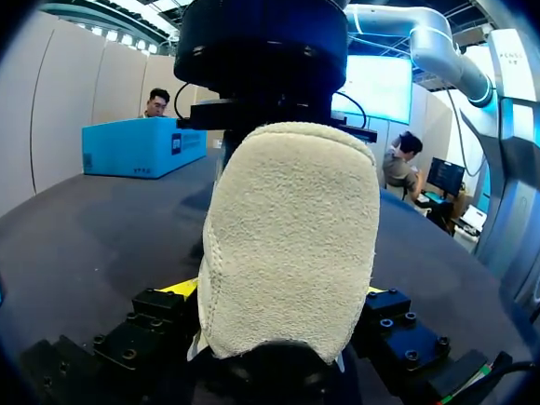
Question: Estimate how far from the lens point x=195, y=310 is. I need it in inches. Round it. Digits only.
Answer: 3

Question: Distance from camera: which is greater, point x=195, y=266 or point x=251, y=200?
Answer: point x=195, y=266

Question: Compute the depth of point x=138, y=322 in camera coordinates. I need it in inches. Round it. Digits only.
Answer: 2

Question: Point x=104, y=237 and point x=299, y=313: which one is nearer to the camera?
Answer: point x=299, y=313

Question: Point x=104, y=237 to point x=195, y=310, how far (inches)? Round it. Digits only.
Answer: 7

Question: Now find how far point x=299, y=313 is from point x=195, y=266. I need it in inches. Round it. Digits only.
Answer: 5

